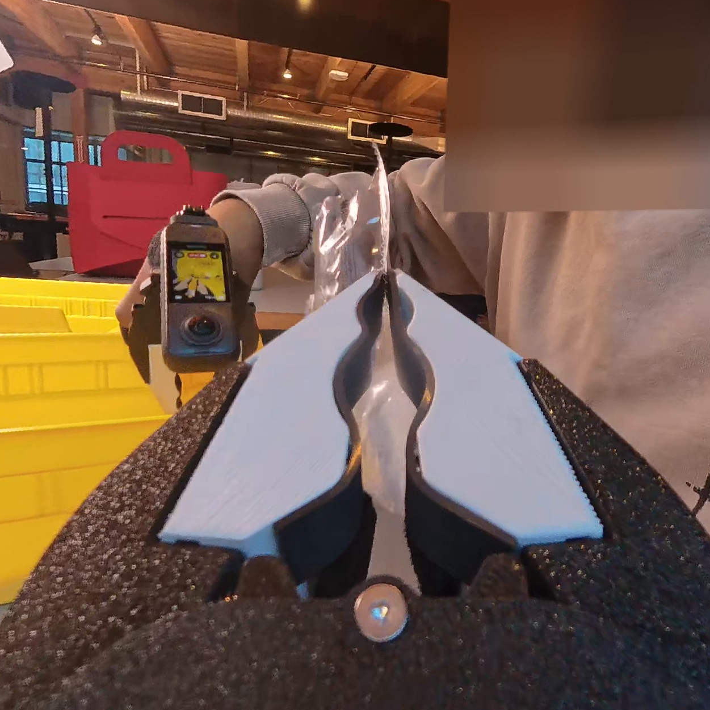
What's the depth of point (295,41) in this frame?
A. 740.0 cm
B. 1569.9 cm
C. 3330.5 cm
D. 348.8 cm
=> D. 348.8 cm
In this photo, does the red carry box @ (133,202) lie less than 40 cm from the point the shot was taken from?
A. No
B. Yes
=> A. No
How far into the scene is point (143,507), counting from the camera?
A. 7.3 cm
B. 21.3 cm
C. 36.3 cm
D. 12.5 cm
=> A. 7.3 cm
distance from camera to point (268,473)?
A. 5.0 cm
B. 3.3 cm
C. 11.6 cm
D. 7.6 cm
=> D. 7.6 cm
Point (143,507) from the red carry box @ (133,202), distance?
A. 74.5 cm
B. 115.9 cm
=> B. 115.9 cm
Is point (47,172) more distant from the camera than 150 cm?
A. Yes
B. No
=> A. Yes
